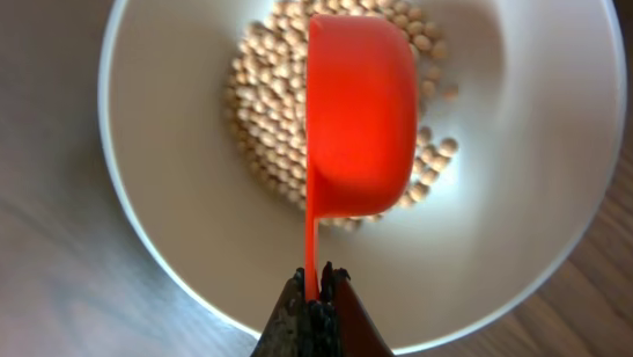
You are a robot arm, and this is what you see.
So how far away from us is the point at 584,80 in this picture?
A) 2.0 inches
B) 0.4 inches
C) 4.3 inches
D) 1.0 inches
C
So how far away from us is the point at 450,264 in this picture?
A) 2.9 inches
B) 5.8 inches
B
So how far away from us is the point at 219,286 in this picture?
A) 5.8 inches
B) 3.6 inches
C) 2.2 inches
A
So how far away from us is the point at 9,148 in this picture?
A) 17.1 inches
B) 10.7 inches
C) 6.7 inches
B
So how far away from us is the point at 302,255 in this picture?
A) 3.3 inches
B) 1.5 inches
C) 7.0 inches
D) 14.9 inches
C
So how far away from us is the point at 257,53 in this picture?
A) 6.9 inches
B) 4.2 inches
A
